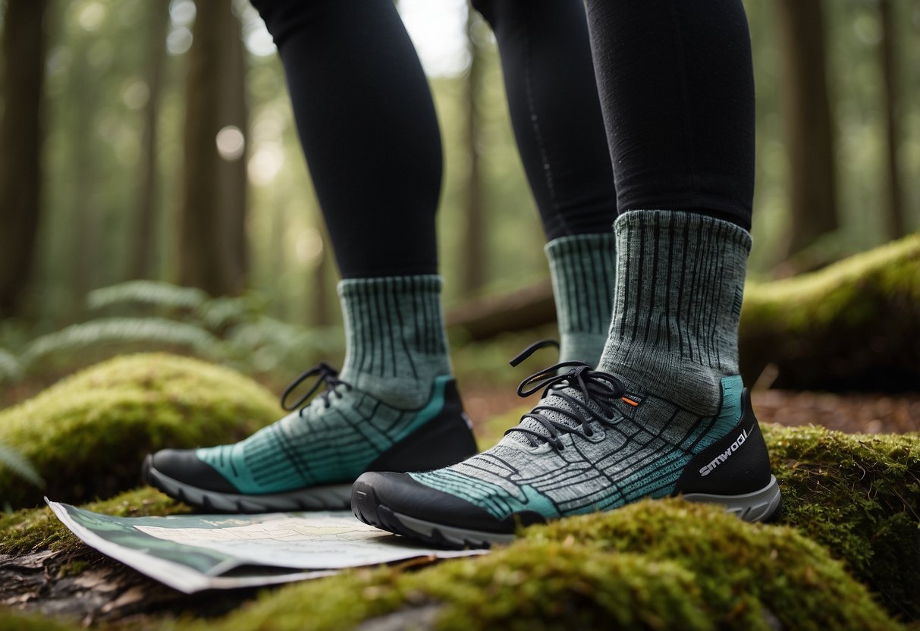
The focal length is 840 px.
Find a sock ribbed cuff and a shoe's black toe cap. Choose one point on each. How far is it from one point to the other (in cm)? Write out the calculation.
Sock ribbed cuff: pixel (676, 302), depth ≈ 54.2 cm
Shoe's black toe cap: pixel (427, 505), depth ≈ 48.7 cm
Difference across the image ≈ 19.9 cm
Depth difference = 54.2 − 48.7 = 5.5 cm
Distance = √(difference across the image² + depth difference²) = √(19.9² + 5.5²) = 20.6 cm
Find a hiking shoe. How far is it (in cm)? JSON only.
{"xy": [579, 465], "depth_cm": 51.9}
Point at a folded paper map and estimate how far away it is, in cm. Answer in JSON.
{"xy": [240, 545], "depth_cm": 48.7}
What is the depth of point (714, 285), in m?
0.55
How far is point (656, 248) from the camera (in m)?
0.53
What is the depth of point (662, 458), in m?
0.53
